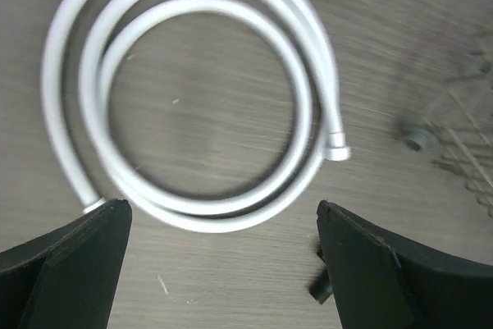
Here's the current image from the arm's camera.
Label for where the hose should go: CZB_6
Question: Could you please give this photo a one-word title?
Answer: Coiled

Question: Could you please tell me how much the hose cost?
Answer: I can't tell the hose's price from this photo.

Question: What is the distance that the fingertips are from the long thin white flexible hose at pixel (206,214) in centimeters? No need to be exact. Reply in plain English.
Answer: Straight-line range from the fingertips to the long thin white flexible hose at pixel (206,214): 17 centimetres.

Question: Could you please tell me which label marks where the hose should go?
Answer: The hose should go to the place labelled CZB_6.

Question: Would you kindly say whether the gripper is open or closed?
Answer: It is open.

